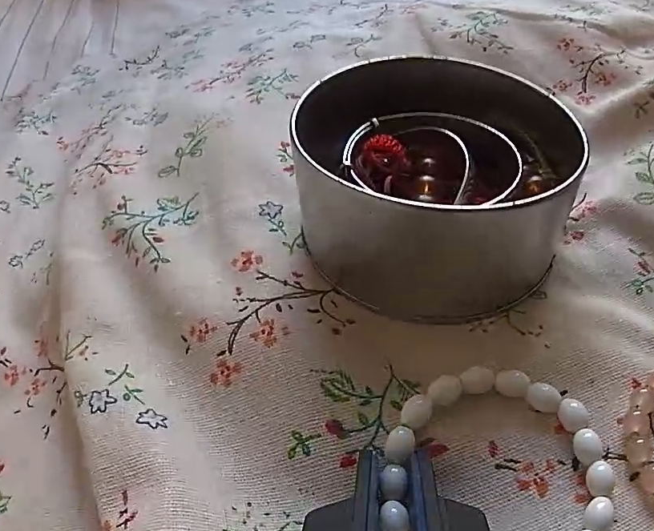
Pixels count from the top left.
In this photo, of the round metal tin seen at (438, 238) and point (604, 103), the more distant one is point (604, 103).
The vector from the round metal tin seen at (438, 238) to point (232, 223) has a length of 9.1 cm.
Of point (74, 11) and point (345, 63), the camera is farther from point (74, 11).
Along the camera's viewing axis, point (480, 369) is 13.4 cm out.
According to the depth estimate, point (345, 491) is 11.5 cm from the camera.
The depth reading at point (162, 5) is 54.6 cm.
